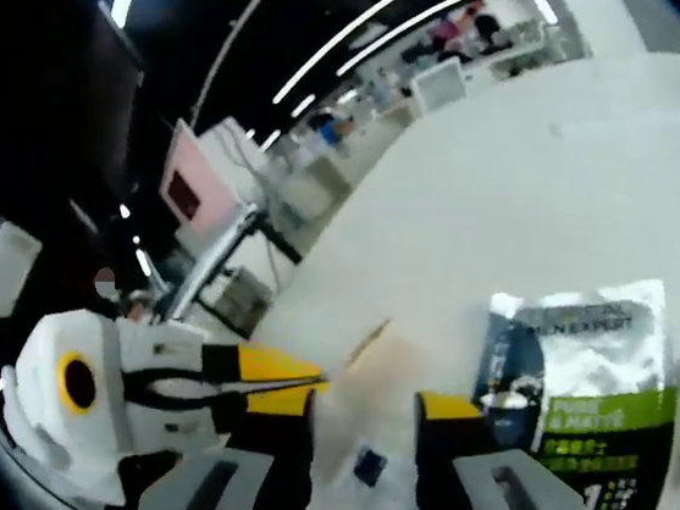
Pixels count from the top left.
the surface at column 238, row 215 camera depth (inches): 19
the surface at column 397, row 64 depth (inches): 129
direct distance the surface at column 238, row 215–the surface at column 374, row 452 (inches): 19
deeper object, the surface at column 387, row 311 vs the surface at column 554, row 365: surface at column 387, row 311
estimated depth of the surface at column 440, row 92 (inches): 50
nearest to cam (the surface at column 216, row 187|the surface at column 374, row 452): surface at column 374, row 452
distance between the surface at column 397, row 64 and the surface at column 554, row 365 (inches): 179
